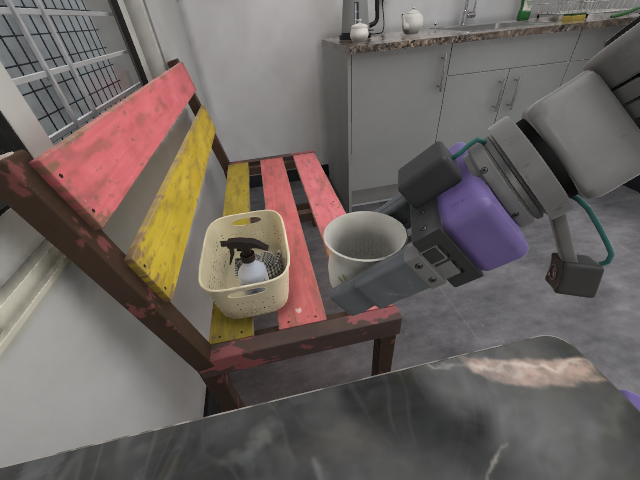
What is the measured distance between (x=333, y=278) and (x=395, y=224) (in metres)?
0.071

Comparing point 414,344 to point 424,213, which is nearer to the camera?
point 424,213

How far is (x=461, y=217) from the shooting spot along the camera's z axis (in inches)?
6.49

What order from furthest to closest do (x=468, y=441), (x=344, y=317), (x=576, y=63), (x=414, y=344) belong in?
(x=576, y=63), (x=414, y=344), (x=344, y=317), (x=468, y=441)

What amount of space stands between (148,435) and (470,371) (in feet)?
0.982

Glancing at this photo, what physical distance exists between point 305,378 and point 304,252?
0.495 m

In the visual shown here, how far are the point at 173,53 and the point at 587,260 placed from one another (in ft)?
5.364

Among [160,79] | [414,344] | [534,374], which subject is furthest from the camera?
[414,344]

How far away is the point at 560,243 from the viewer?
0.640ft

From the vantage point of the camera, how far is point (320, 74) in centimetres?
192.3

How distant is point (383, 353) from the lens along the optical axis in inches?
29.86

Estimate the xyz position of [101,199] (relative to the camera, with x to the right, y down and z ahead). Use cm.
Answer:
(-33.2, -6.2, 44.6)

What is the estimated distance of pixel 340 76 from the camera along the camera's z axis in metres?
1.547

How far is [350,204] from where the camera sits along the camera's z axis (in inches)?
73.86

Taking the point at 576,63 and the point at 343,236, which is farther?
the point at 576,63

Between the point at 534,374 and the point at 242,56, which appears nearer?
the point at 534,374

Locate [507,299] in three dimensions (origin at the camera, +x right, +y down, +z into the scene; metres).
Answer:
(0.816, 0.259, 1.275)

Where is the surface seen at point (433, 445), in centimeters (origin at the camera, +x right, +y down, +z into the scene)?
(9.2, 16.6, 23.6)

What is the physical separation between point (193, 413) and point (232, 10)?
1960 mm

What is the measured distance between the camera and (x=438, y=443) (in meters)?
0.237

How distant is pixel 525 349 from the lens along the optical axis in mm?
295

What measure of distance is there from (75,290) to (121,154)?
250mm

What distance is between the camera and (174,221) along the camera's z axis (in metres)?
0.653
